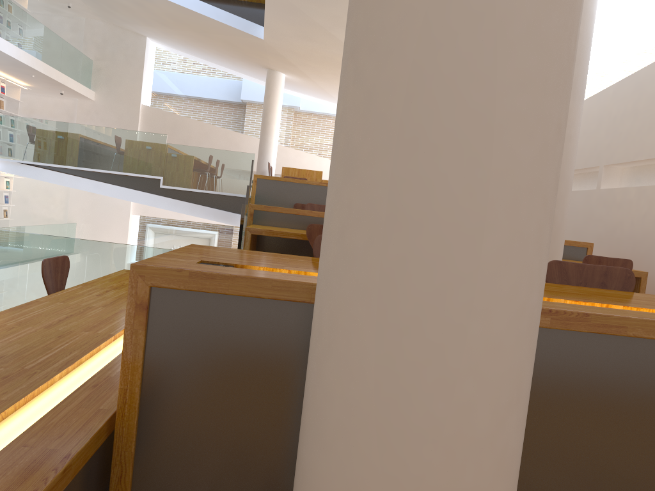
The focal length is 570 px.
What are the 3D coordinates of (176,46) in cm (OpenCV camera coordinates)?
(-376, -497, 1415)

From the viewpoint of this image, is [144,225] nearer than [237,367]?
No

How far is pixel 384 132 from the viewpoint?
928mm

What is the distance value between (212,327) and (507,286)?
719 millimetres

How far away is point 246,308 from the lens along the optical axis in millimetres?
1346

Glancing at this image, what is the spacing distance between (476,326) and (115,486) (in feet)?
3.17

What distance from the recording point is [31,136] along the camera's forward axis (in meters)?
10.1

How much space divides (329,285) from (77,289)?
2371mm

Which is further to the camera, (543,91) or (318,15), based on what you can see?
(318,15)

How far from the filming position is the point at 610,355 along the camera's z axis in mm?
1402

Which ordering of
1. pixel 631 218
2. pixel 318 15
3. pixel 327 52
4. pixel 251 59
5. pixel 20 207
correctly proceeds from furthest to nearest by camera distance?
1. pixel 20 207
2. pixel 251 59
3. pixel 327 52
4. pixel 318 15
5. pixel 631 218

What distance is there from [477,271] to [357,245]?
20cm

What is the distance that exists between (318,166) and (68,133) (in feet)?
21.2

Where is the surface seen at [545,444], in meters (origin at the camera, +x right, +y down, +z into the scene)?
(0.54, 0.49, 1.41)

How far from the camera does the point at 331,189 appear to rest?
3.44 ft

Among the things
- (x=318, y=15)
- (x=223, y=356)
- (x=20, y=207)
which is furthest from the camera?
(x=20, y=207)

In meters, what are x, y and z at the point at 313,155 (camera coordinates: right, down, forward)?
(-0.38, -2.37, 14.82)

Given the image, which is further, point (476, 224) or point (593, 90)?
point (593, 90)

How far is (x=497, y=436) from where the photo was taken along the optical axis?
3.10 feet

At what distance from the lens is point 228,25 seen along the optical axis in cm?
1024

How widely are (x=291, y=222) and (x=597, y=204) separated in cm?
352

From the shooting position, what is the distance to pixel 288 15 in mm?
8273

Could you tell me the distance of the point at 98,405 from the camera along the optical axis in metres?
1.43
